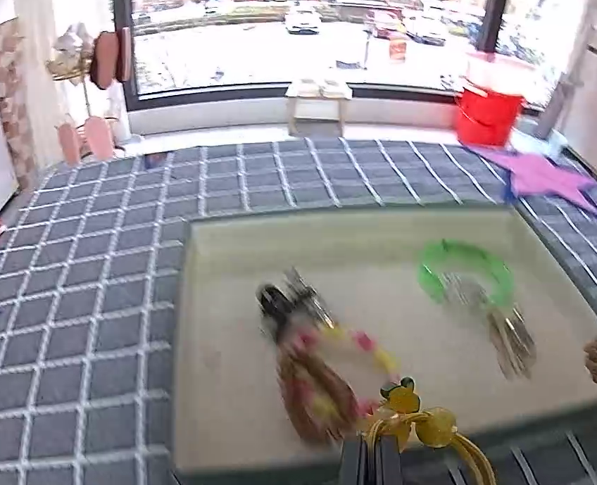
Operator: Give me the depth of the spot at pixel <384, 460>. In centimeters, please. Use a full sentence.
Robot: Relative to the camera, the spot at pixel <384, 460> sits at a depth of 9.0 centimeters.
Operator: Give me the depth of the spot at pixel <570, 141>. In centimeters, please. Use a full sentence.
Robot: Relative to the camera, the spot at pixel <570, 141> sits at a depth of 190.7 centimeters.
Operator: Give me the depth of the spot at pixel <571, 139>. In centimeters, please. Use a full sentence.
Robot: Relative to the camera, the spot at pixel <571, 139> sits at a depth of 189.7 centimeters.
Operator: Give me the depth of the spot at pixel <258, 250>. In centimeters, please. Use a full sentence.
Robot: Relative to the camera, the spot at pixel <258, 250> sits at a depth of 35.0 centimeters.
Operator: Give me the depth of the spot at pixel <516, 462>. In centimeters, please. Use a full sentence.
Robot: Relative to the camera, the spot at pixel <516, 462> sits at a depth of 20.1 centimeters.
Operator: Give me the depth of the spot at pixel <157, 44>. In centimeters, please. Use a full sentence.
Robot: Relative to the camera, the spot at pixel <157, 44> sits at a depth of 187.8 centimeters.
